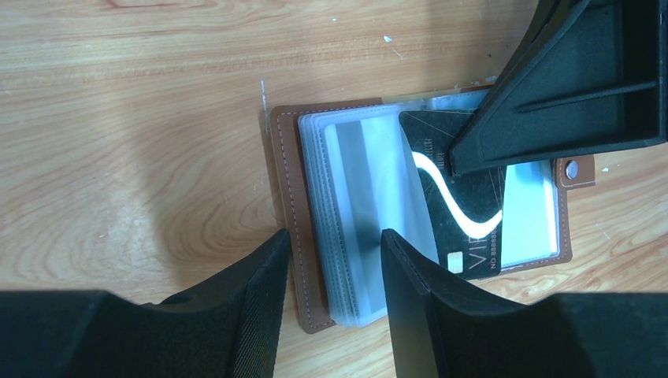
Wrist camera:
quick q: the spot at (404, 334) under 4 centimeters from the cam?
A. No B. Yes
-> A
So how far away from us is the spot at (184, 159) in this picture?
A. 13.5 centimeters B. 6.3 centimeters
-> A
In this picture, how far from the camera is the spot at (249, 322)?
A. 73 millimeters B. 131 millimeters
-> A
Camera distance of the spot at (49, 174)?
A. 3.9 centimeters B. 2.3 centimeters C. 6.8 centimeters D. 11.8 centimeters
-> D
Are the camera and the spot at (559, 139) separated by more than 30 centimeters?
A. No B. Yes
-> A
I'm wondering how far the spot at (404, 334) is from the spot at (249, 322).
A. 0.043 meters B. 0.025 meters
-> A
